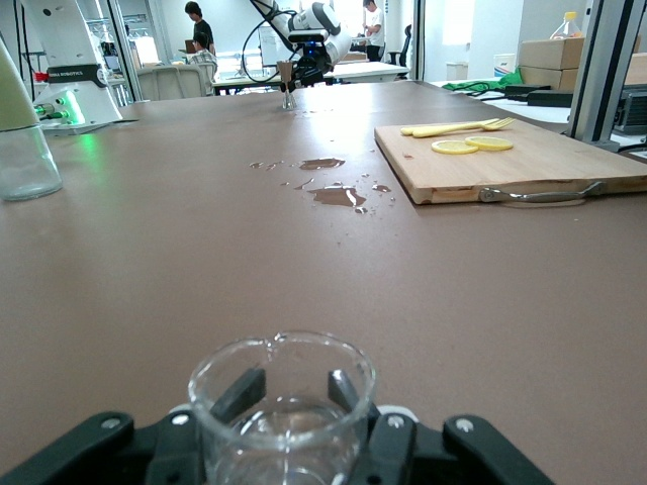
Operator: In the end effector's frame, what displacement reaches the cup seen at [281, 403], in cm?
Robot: 0.7 to the left, 0.1 down, 1.1 back
